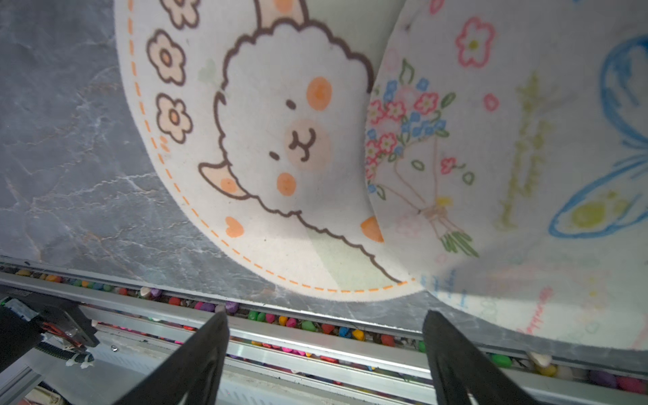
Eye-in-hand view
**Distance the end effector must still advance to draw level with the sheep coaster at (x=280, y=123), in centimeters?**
3.7

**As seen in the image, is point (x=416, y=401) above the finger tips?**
no

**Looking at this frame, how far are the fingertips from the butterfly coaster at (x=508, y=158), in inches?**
3.6

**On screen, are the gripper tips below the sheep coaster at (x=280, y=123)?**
yes

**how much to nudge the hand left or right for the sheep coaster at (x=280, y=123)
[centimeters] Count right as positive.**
-1.9

